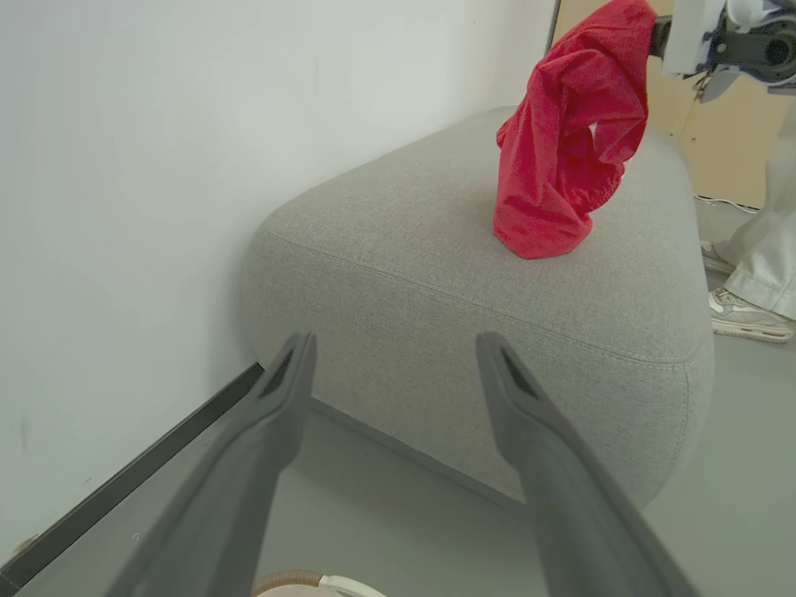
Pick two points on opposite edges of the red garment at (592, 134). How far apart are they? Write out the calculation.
Real size ≈ 10.8 cm
Edges: (525, 95), (631, 156)
Size in the image = sqrt((631 - 525)^2 + (156 - 95)^2) = 122 px
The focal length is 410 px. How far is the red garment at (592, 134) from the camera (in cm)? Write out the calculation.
Depth = focal length * real size / size in the image = 410 * 10.8 / 122 = 36.3 cm
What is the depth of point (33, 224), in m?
0.342
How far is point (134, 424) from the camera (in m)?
0.504
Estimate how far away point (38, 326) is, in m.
0.371
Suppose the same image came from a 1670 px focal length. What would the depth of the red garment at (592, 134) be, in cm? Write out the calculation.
Depth = focal length * real size / size in the image = 1670 * 10.8 / 122 = 147.8 cm
